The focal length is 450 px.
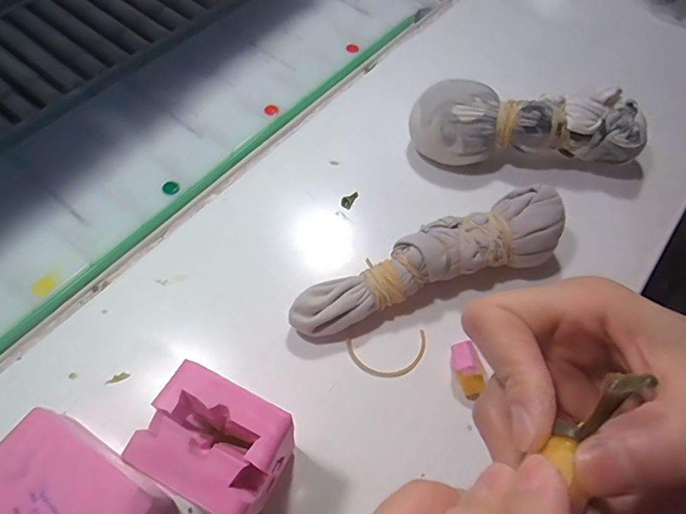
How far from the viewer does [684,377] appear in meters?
0.128

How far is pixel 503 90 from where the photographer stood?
2.120ft

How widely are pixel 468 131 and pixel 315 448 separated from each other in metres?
0.217

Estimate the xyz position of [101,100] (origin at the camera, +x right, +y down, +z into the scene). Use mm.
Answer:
(-179, -115, 334)

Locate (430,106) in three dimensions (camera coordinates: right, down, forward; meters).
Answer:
(0.059, -0.100, 0.303)

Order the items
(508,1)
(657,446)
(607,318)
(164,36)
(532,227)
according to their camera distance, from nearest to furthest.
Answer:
(657,446) < (607,318) < (532,227) < (164,36) < (508,1)

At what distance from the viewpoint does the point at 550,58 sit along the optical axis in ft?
1.860

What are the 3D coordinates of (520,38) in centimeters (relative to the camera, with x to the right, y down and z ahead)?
(22.0, -27.0, 56.3)

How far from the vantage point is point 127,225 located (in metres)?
0.281

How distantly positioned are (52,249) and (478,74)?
57.1 centimetres

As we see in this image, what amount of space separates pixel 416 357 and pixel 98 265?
196mm

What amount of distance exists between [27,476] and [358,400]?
0.154m

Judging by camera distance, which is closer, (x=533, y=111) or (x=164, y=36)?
(x=533, y=111)

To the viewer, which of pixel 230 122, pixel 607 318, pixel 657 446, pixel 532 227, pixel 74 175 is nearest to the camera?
pixel 657 446

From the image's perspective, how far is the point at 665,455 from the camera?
110 millimetres

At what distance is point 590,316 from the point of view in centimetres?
14.2

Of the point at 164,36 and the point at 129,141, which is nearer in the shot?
the point at 129,141

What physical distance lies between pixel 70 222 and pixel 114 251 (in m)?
0.034

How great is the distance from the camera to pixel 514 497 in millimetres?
108

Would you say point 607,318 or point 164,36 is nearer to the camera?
point 607,318

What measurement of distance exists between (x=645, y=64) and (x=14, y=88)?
60.9 centimetres

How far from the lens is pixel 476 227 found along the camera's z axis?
26.5 centimetres

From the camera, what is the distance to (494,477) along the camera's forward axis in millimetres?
125
